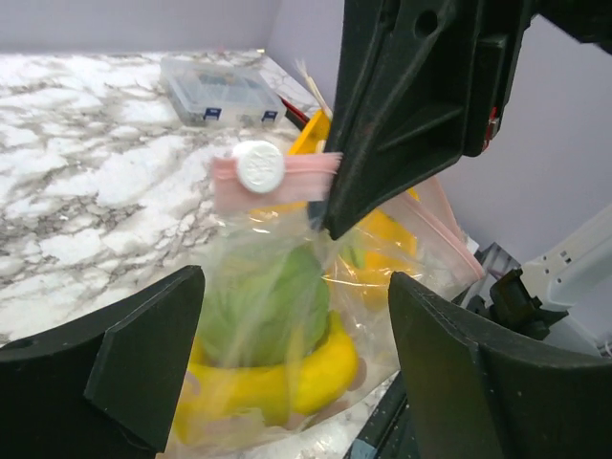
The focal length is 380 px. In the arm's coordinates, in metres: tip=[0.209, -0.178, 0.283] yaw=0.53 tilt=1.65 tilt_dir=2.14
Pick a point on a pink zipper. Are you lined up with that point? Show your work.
Pink zipper: pixel (309, 172)
Where the gripper would land if lowered vertically: (170, 454)
Error right in the image ≈ -0.011 m, after correcting for the viewing angle (in raw pixels, the point is right of the landing spot)
Error up in the image ≈ 0.017 m
Image right, in the arm's axes = (cos(yaw), sin(yaw)) = (cos(0.53), sin(0.53)) = (0.863, 0.506)
Image up, in the arm's axes = (-sin(yaw), cos(yaw)) = (-0.506, 0.863)
Move = error right × image right + error up × image up = -0.011 × (0.863, 0.506) + 0.017 × (-0.506, 0.863) = (-0.018, 0.009) m
New position = tip + move = (0.209, -0.178) + (-0.018, 0.009) = (0.191, -0.169) m
Distance to move = √((-0.018)² + 0.009²) = 0.02012 m
Lined up (within 0.02 m)? 0.02012 ≥ 0.02, so no
